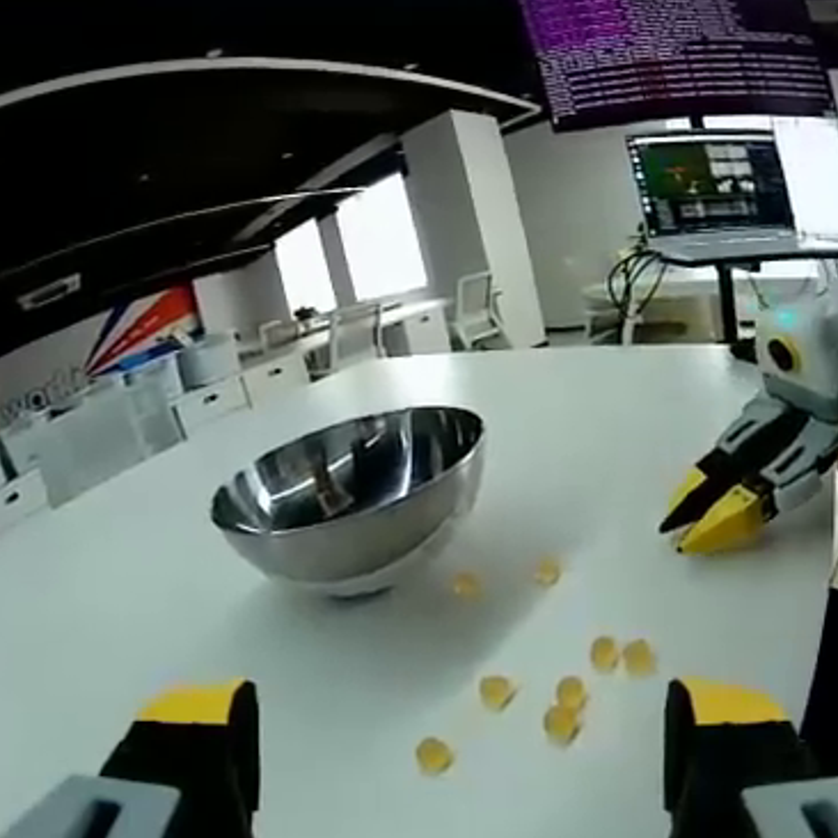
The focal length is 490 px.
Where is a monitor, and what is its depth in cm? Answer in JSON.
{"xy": [706, 182], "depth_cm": 76.1}
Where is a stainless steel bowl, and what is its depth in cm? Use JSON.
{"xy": [360, 520], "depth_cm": 24.5}
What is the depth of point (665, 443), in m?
0.440
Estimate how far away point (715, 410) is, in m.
0.483
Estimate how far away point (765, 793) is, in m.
0.051
